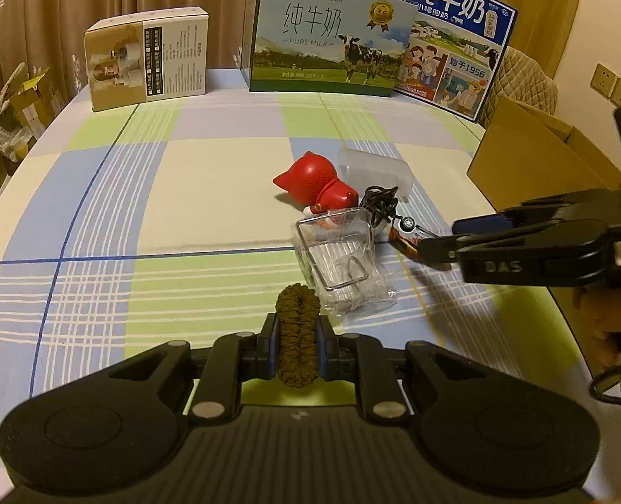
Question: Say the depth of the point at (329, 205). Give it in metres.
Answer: Around 0.250 metres

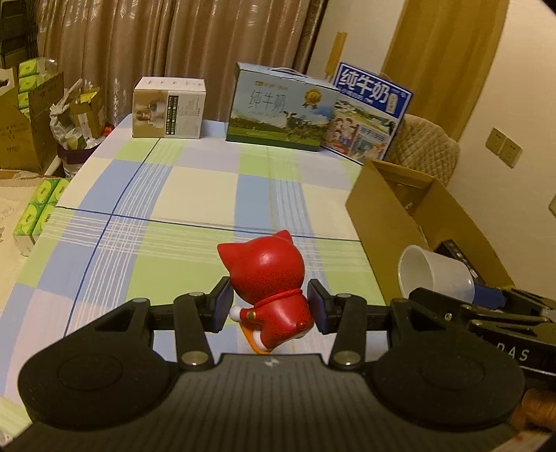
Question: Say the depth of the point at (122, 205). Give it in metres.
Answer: Around 0.407 metres

